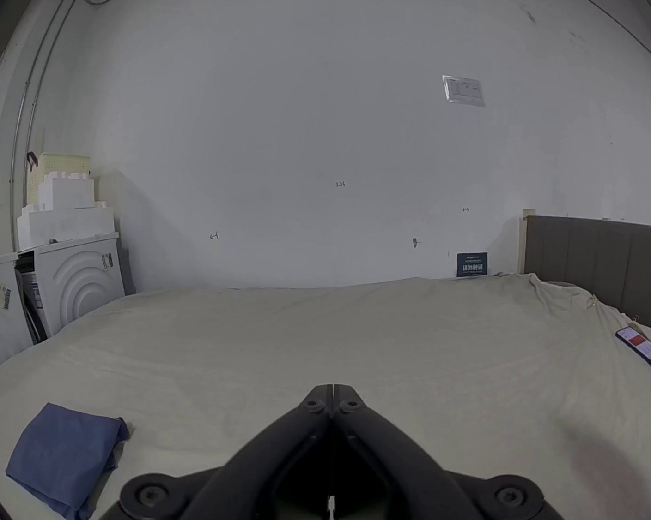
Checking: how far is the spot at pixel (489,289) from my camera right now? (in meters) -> 0.917 meters
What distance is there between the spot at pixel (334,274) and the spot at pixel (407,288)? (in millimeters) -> 361 millimeters
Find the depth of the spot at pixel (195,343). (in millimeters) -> 618 millimeters
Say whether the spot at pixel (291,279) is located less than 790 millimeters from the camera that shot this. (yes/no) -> no
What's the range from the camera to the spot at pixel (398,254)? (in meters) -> 1.211 meters
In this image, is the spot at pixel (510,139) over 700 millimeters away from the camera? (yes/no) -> yes
